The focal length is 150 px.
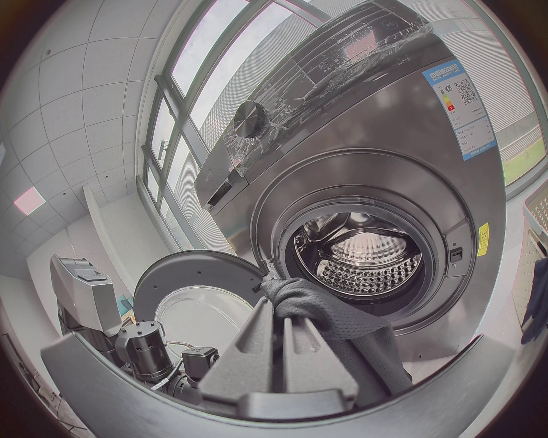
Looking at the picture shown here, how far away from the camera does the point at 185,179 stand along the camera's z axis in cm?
187.2

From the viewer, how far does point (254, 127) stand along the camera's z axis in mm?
204

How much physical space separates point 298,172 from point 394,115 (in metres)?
0.151

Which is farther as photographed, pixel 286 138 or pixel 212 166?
pixel 212 166

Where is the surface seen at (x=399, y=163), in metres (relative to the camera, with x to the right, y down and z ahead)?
(0.152, -0.068, 0.141)

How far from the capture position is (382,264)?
0.471m

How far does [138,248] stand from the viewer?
100.66 inches

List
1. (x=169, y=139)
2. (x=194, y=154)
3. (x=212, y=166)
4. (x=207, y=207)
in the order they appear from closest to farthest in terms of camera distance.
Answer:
(x=212, y=166)
(x=207, y=207)
(x=194, y=154)
(x=169, y=139)

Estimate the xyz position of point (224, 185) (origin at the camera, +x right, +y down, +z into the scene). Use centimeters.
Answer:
(-11.0, -7.3, 31.2)

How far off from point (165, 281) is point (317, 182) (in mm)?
403

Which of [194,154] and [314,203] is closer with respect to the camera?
[314,203]

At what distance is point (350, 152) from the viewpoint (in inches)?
6.62

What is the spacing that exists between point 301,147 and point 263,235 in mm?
213

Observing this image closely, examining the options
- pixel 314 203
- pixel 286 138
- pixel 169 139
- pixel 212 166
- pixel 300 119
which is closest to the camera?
pixel 300 119

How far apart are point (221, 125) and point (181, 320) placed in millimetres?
1504

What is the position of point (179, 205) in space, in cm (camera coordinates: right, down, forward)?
(-174.6, -24.0, 243.1)

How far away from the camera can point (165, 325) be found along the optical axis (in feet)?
0.918

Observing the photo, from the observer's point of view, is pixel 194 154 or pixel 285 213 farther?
pixel 194 154

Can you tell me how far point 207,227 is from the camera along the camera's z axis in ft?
6.907

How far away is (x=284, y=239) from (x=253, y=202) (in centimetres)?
10.0

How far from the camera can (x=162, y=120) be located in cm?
155.7

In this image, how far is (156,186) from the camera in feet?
8.335

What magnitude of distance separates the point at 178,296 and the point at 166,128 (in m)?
2.340
